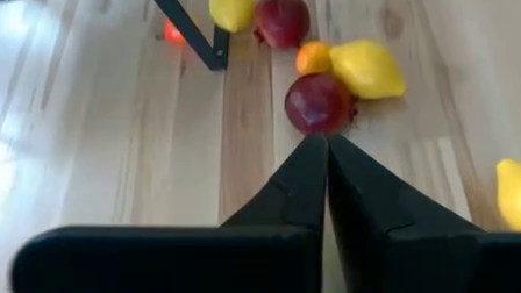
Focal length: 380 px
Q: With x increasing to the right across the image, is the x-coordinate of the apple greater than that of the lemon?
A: yes
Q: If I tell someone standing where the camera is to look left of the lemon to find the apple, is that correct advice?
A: no
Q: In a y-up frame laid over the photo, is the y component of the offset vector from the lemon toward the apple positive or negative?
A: negative
